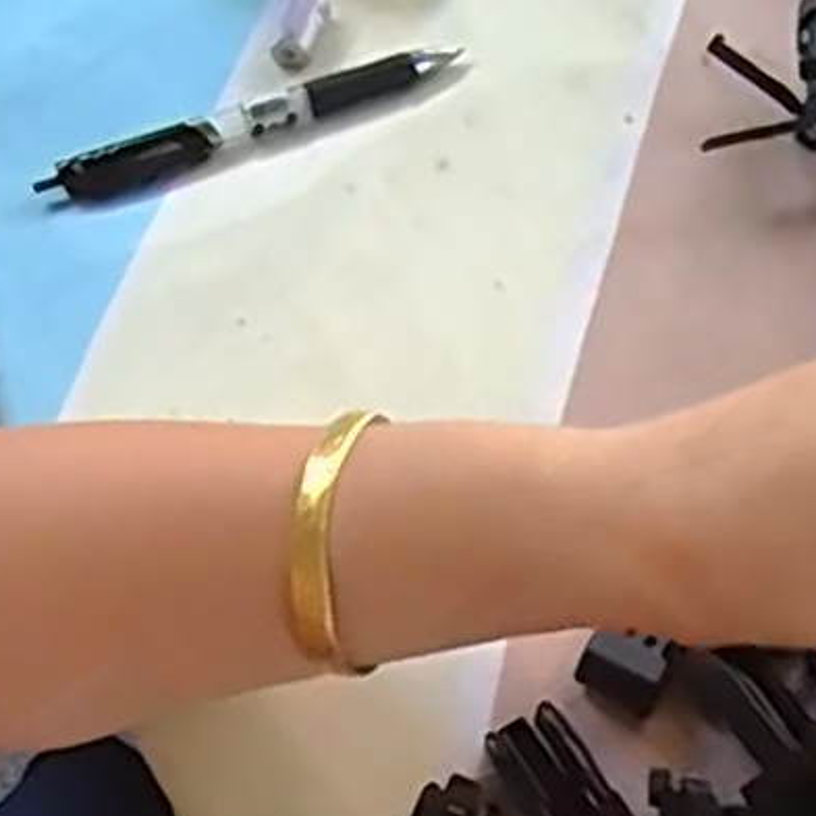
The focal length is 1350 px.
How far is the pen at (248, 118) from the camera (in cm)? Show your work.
Opposite edges: (38, 194), (465, 50)
Actual span across the view ≈ 14.8 cm
Span in the image = √((465 - 38)² + (194 - 50)²) = 451 px
Distance from the camera = focal length × actual span / span in the image = 1350 × 14.8 / 451 = 44.3 cm
